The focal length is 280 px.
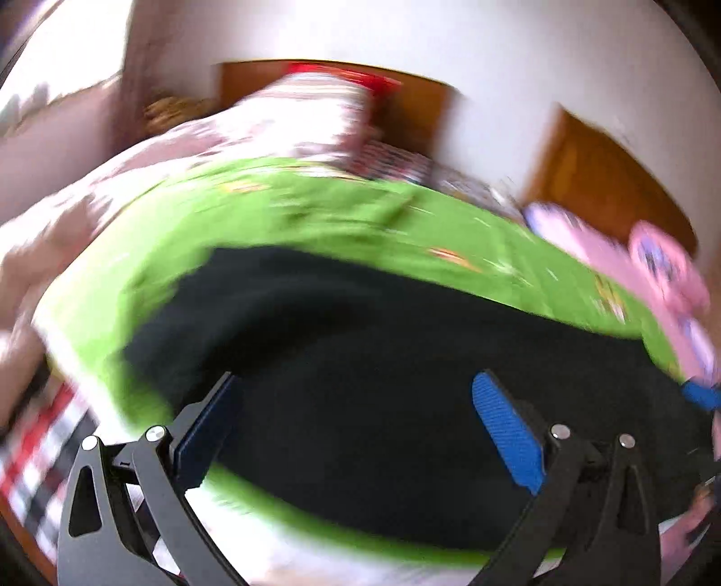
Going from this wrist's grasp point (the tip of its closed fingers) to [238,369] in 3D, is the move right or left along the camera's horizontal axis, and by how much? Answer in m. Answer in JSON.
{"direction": "left", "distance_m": 0.072}

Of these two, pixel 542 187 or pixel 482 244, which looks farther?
pixel 542 187

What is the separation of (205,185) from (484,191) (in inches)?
52.63

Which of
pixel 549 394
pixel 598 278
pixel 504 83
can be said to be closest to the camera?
pixel 549 394

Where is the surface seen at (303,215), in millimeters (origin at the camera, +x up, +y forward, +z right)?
(94, 303, -64)

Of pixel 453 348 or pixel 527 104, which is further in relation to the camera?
pixel 527 104

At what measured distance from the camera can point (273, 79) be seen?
1.229m

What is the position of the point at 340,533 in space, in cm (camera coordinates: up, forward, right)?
(-13.2, 11.5, -1.0)

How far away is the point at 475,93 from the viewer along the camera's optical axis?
110.5cm

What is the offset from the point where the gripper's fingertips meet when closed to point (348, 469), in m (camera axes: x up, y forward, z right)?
(-0.062, 0.007, -0.006)

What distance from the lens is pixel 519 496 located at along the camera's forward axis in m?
0.135

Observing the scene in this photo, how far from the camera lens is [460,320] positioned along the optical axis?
0.222 metres

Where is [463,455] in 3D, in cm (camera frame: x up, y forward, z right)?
(-10.5, 15.5, 6.9)

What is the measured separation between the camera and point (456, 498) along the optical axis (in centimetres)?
13.6

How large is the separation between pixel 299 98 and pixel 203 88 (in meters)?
1.034

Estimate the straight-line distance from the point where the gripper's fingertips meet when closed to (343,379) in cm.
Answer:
3.9

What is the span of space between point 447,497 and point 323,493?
77mm

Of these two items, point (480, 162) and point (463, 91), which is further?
point (480, 162)

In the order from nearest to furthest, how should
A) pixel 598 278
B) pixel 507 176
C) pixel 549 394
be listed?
pixel 549 394
pixel 598 278
pixel 507 176

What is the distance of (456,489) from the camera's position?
0.461ft

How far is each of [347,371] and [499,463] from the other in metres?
0.130

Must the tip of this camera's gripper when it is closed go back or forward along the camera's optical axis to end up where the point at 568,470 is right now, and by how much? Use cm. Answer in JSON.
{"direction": "back", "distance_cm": 8.1}

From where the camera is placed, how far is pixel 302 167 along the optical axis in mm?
406

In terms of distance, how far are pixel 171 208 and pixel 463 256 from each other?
38.2 centimetres

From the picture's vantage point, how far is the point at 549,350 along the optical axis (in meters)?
0.231

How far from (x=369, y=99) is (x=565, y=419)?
1.326 meters

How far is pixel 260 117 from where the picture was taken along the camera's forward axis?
99.1cm
